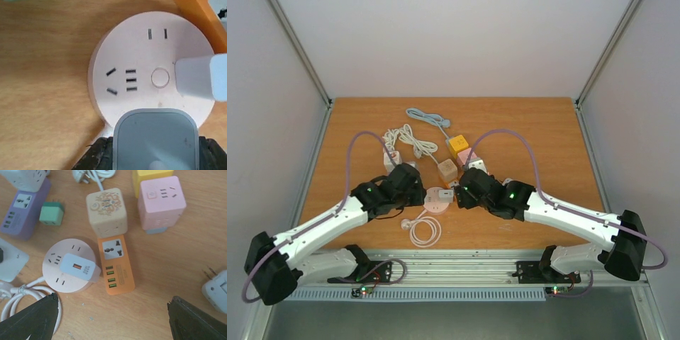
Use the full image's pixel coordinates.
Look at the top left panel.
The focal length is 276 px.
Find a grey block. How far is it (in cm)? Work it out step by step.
Pixel: (156, 133)
Edges: (112, 168), (199, 168)
Span in pixels = 199 - 112 = 87 px
Actual span: about 2.7 cm
Distance from the camera = focal length * actual span / span in pixels = 276 * 2.7 / 87 = 8.6 cm
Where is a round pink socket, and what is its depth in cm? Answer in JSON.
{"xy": [132, 49], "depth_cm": 19.9}
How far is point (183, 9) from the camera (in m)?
0.241
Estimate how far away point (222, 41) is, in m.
0.223
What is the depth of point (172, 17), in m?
0.211
